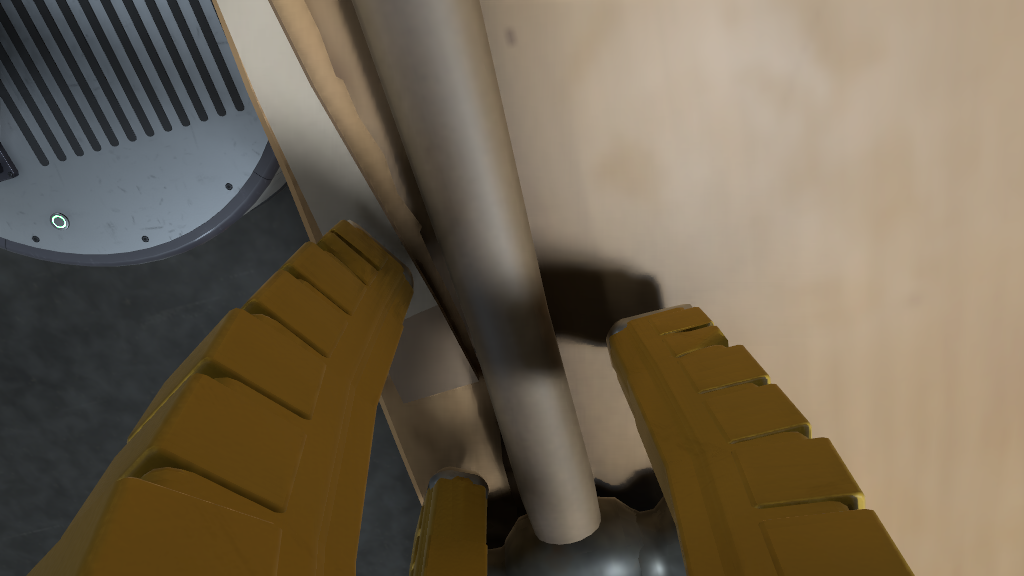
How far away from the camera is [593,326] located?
0.144 m

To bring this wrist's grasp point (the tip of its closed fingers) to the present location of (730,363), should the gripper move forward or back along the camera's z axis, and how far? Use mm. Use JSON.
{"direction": "back", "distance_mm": 30}

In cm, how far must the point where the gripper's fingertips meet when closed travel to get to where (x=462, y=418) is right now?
2.8

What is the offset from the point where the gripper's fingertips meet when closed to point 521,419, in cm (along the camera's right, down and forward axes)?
(0.7, 0.7, -0.3)

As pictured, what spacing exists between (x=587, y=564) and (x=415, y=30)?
0.422ft

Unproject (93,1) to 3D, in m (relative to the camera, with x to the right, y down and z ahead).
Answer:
(-0.437, -0.299, 0.591)

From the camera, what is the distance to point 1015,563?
184mm

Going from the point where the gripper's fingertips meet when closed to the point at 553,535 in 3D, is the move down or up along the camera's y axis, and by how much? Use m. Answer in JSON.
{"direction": "down", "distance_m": 0.041}

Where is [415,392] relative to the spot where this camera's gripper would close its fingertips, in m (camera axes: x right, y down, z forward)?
(-0.021, 0.005, 0.016)

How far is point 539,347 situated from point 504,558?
0.069m

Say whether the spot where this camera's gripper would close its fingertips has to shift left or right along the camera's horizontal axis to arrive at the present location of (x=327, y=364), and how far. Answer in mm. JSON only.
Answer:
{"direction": "left", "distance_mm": 21}

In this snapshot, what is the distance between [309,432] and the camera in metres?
0.066

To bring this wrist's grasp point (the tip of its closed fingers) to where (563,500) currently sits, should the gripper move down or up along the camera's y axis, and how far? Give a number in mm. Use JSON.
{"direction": "down", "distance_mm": 30}

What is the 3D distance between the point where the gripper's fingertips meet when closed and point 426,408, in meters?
0.030

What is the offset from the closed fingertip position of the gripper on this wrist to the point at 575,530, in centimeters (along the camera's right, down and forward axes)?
(2.1, 3.9, 1.1)

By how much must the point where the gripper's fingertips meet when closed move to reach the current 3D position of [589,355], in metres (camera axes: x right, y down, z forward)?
(0.025, -0.005, 0.014)

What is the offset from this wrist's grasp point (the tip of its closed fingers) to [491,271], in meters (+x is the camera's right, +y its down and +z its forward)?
(0.001, -0.026, -0.018)

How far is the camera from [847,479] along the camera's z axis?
75mm

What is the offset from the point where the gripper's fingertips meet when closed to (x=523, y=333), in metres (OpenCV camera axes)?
(0.007, -0.013, -0.011)
